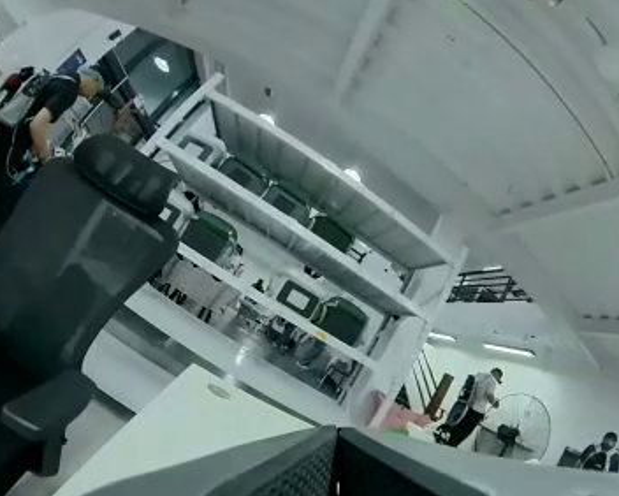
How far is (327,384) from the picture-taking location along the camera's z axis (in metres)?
3.978

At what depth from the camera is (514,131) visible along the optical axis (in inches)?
62.06

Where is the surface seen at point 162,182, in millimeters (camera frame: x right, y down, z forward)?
(-410, -195, 711)

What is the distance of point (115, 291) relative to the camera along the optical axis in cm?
59.6

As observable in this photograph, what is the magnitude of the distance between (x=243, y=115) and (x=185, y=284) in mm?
1823

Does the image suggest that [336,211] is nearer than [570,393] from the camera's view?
Yes

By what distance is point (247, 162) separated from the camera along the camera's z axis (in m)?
1.592

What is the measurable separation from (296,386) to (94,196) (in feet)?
5.035

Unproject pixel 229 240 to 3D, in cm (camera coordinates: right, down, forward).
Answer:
(-45.9, -5.2, 152.0)

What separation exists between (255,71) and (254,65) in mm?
62

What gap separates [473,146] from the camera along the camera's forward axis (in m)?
1.933

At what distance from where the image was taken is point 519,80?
50.42 inches

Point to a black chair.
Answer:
(13, 331)

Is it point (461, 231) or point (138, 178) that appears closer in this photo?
point (138, 178)

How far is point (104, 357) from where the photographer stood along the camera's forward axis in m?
1.345

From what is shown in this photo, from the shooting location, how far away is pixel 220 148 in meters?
1.574

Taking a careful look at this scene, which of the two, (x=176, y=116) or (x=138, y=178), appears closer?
(x=138, y=178)

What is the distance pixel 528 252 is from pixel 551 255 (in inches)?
9.80
